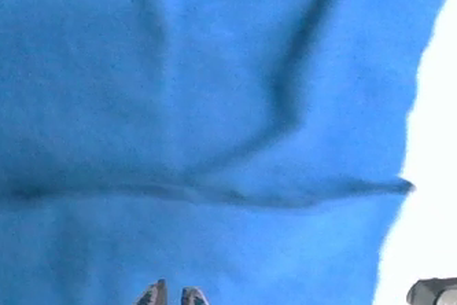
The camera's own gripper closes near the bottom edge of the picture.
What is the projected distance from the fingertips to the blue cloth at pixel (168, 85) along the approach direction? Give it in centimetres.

7.7 centimetres

